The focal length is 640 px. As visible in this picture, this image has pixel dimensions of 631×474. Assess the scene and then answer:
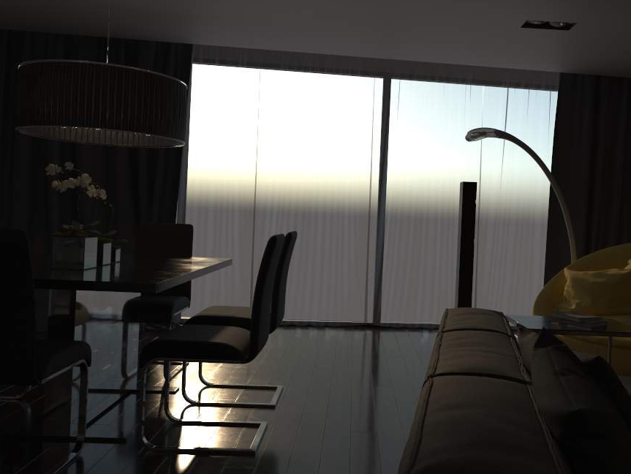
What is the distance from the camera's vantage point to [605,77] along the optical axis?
585 cm

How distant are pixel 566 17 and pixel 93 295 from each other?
3448 millimetres

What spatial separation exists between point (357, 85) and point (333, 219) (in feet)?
4.33

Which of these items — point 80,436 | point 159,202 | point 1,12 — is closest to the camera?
point 80,436

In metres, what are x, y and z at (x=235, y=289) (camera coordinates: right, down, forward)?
(-0.75, 0.49, 6.18)

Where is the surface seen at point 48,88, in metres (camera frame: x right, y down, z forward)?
(-1.21, -0.68, 3.07)

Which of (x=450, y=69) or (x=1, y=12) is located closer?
(x=1, y=12)

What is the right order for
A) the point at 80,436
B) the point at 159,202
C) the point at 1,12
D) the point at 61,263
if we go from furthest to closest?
the point at 159,202 → the point at 1,12 → the point at 61,263 → the point at 80,436

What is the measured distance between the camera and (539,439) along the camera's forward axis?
1.17m

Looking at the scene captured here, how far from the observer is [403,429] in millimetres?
3262

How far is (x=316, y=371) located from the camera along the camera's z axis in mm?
4454

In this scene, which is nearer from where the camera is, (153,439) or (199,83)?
(153,439)

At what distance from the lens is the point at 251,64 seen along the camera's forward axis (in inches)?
241

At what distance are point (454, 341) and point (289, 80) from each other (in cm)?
455

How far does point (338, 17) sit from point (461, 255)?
2.25 m

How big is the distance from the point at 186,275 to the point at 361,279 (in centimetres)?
329

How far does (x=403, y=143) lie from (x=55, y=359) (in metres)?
4.30

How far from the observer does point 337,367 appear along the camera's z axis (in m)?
4.57

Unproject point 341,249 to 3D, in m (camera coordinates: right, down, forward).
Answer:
(0.26, 0.12, 6.25)

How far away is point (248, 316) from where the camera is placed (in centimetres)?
364

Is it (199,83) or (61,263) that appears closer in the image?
(61,263)

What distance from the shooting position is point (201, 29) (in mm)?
5194

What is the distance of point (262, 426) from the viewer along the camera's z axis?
127 inches
